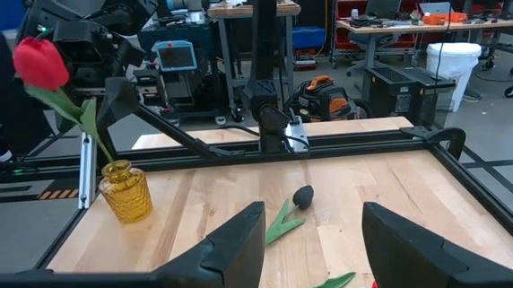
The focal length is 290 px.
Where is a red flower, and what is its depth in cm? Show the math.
Position in the image: (39, 63)
Edge pixels: (21, 76), (58, 53)
Size in the image = √((58 - 21)² + (76 - 53)²) = 44 px
Physical size ≈ 4.4 cm
Distance = focal length · physical size / size in the image = 290 · 4.4 / 44 = 29.0 cm
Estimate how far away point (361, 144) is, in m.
0.681
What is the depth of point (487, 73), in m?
3.743
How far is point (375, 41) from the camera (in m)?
3.075
